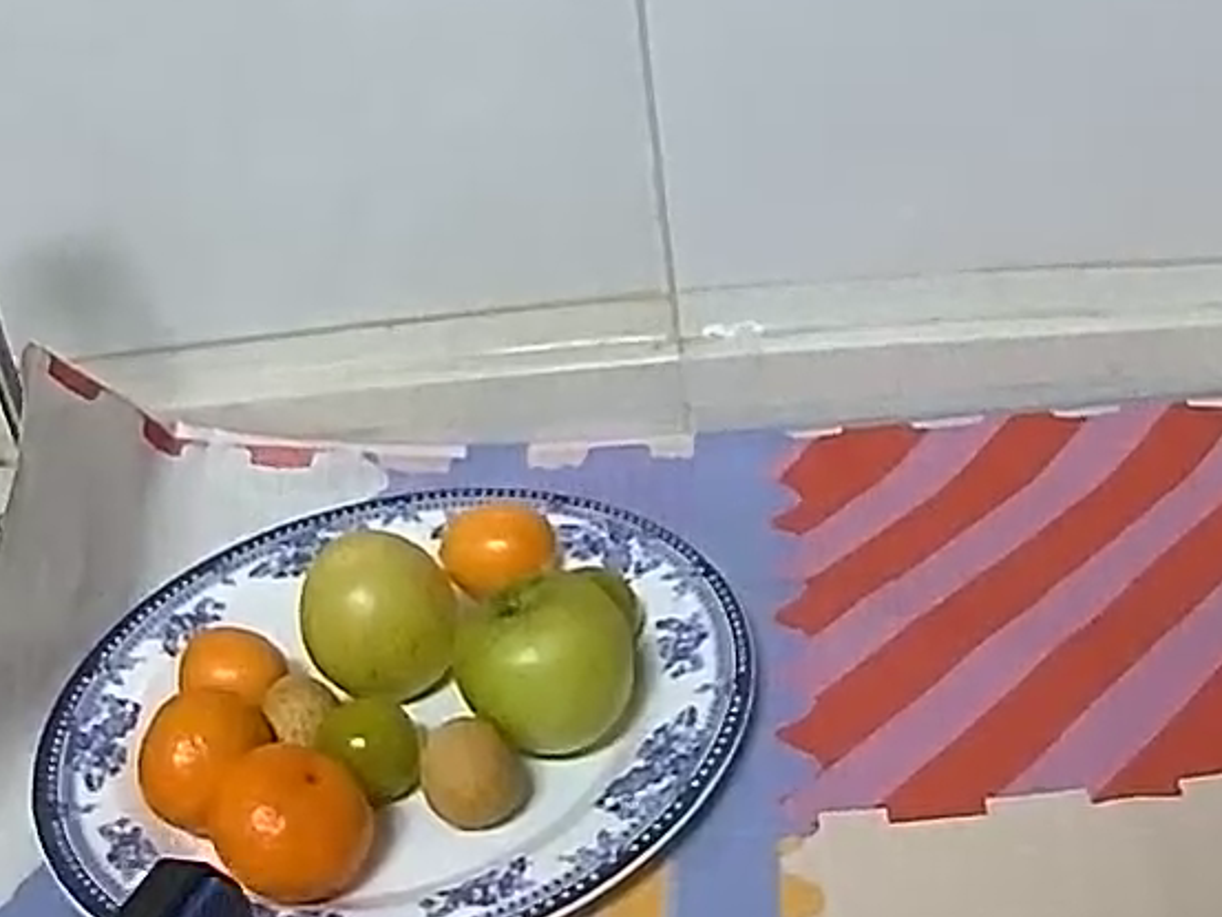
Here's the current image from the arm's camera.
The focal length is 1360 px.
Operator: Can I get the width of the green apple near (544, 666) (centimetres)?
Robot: 4.6 cm.
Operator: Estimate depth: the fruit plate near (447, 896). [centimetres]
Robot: 31.3 cm.
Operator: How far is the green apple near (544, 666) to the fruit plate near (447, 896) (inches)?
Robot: 2.6 in.
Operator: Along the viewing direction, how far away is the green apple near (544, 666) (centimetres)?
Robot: 34.6 cm.
